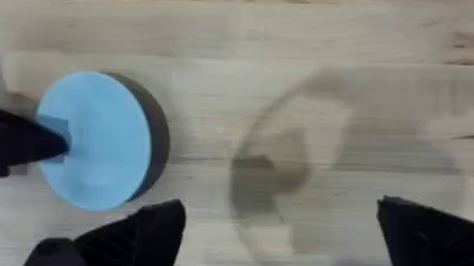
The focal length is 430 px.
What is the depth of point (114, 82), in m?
0.34
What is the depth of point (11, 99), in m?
0.37
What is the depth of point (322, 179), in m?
0.37
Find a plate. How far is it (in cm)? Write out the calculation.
Pixel: (99, 138)
Edge pixels: (97, 71), (110, 207)
Apparent span = sqrt((110 - 97)^2 + (207 - 71)^2) = 137 px
Real span: about 11.1 cm
Depth = focal length * real span / apparent span = 430 * 11.1 / 137 = 34.8 cm
